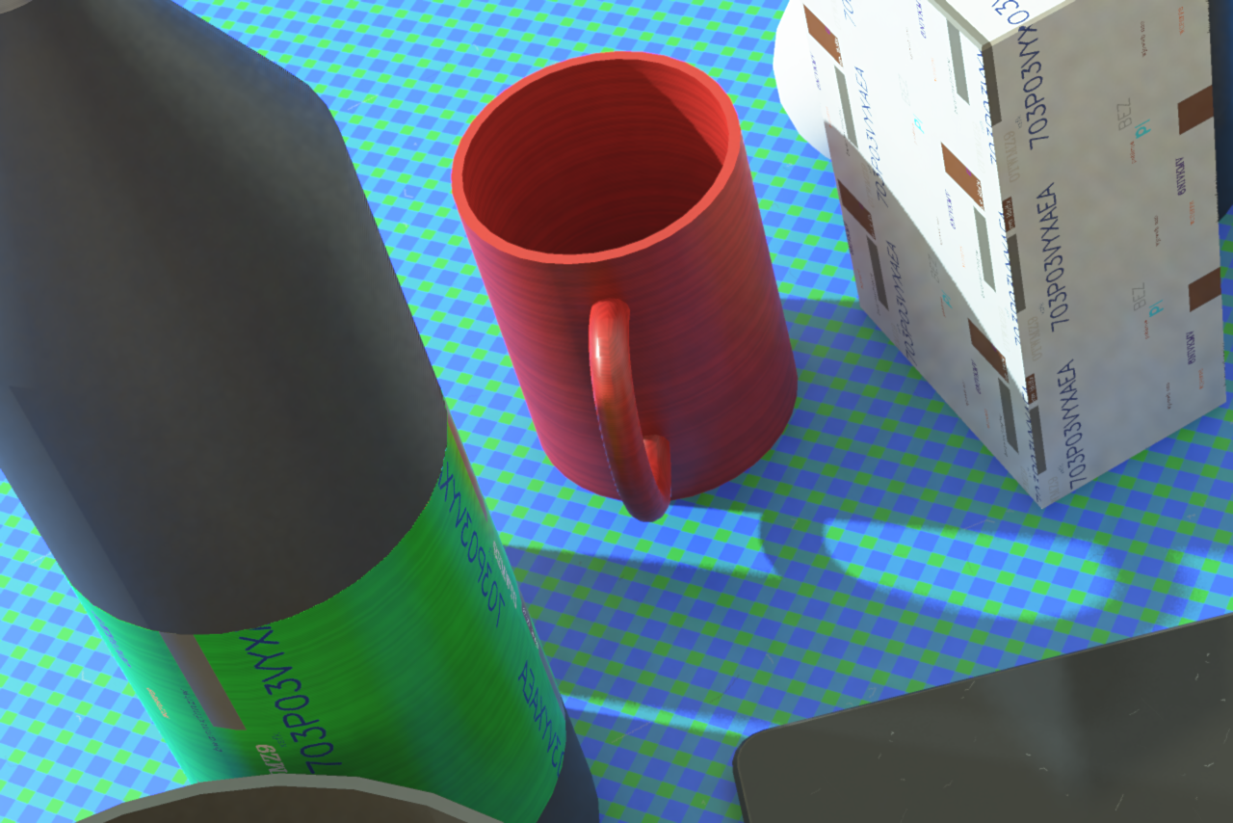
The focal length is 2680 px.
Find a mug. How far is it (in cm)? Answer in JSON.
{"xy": [638, 302], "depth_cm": 67.4}
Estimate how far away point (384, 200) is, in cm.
83.3
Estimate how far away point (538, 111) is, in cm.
71.6
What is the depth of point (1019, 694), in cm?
66.3
